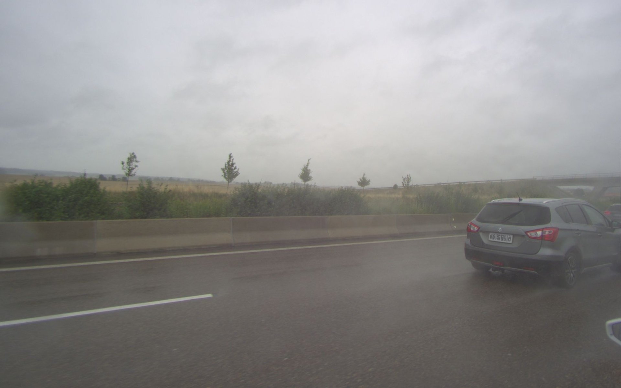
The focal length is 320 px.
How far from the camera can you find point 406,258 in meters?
5.08

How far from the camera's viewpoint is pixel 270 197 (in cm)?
1128

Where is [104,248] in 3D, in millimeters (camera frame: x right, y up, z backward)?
(-5312, -1288, -8112)

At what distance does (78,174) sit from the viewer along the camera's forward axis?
871cm

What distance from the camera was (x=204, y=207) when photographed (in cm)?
1009

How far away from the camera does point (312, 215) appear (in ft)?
37.5

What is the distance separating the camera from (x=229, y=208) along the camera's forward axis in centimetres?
1056

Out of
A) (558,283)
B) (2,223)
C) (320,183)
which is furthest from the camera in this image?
(320,183)

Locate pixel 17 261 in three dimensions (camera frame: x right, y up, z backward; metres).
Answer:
(-6.71, -1.42, -7.23)

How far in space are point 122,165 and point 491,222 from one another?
33166 millimetres

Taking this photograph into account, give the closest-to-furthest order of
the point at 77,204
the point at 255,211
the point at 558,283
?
the point at 558,283
the point at 77,204
the point at 255,211

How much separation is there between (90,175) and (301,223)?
6396mm

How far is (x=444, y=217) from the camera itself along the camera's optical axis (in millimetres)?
4818

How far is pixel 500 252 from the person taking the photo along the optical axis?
4.37m

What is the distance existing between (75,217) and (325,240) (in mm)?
7401

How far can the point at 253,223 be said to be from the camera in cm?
1042

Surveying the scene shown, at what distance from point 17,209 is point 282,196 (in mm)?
7046

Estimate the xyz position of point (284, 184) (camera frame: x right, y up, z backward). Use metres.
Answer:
(-1.07, 0.42, -11.96)

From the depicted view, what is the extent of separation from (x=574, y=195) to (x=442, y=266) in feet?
85.1

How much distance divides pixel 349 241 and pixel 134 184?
6.89 meters

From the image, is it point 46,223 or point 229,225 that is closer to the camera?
point 46,223
